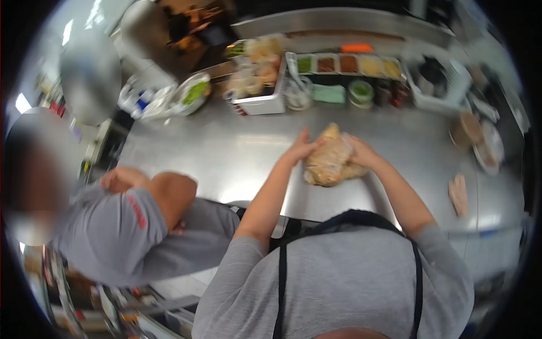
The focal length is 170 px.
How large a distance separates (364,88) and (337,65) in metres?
0.135

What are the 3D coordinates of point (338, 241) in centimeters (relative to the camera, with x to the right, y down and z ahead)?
(9.7, 9.9, 22.2)

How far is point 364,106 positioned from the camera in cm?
53.3

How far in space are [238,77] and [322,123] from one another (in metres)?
0.379

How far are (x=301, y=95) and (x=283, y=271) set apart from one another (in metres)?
0.569

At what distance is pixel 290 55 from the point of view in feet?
1.703

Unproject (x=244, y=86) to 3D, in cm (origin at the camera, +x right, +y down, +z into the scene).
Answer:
(-9.0, -29.1, 53.6)

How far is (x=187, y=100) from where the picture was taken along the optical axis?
35.30 inches

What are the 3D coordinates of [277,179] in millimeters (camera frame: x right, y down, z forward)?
(14, 16, 367)

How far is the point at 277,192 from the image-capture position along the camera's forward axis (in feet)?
1.199

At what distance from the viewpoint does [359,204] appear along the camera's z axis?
1.479 ft

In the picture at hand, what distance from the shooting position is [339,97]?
56.8 centimetres

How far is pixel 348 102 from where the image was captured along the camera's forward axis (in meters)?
0.557

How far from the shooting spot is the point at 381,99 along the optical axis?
1.579 feet

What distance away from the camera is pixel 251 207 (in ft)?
1.157
